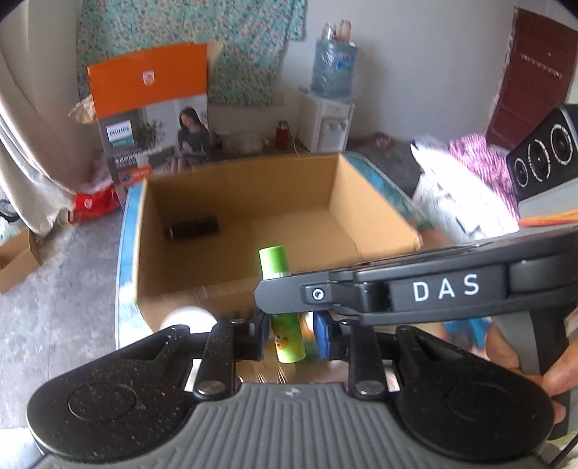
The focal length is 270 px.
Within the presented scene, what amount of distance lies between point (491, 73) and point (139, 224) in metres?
3.208

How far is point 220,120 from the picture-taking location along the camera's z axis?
1.564 m

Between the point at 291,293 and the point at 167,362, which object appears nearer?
the point at 167,362

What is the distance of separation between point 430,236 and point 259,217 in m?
0.329

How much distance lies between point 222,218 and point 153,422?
41.0cm

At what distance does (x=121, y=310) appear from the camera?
31.3cm

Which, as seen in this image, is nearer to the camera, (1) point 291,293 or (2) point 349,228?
(1) point 291,293

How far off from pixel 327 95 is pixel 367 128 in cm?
59.2

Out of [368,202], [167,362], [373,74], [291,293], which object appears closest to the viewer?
[167,362]

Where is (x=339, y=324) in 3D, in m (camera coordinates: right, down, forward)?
(0.020, 0.032, 0.106)

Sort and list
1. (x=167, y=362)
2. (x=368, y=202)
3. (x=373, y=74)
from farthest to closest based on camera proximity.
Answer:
(x=373, y=74)
(x=368, y=202)
(x=167, y=362)

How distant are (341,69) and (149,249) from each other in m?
1.560

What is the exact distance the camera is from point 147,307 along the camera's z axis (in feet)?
0.674

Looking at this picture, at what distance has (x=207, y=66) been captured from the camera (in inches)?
32.23

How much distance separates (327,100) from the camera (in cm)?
148.6

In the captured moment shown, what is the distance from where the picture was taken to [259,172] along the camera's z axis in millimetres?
409

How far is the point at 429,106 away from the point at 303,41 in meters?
1.273

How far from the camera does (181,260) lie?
37.9cm

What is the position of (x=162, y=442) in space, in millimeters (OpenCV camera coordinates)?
(-26, 40, 40)

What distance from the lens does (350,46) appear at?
1.224 meters

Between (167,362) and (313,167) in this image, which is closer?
(167,362)

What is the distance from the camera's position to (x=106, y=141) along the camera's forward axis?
80.0 cm

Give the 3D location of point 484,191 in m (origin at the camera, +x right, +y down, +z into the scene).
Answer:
(0.454, -0.129, 0.503)
